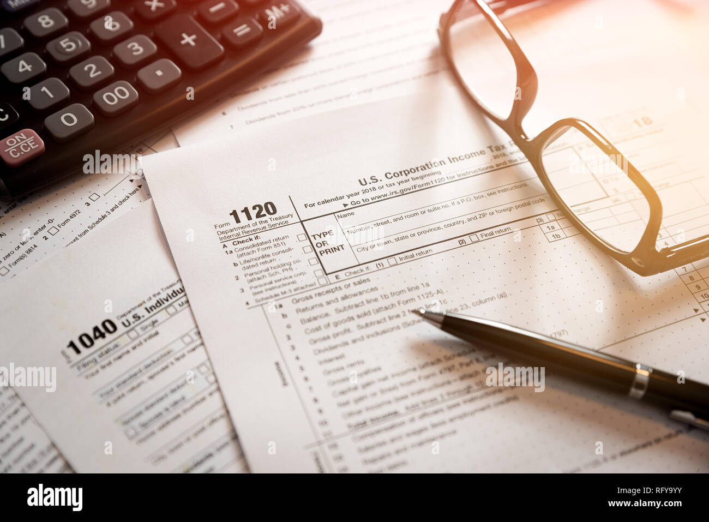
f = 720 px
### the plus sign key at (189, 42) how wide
0.6 inches

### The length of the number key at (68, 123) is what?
0.6 inches

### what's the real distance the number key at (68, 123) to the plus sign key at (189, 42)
2.0 inches

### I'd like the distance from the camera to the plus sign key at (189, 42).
9.8 inches

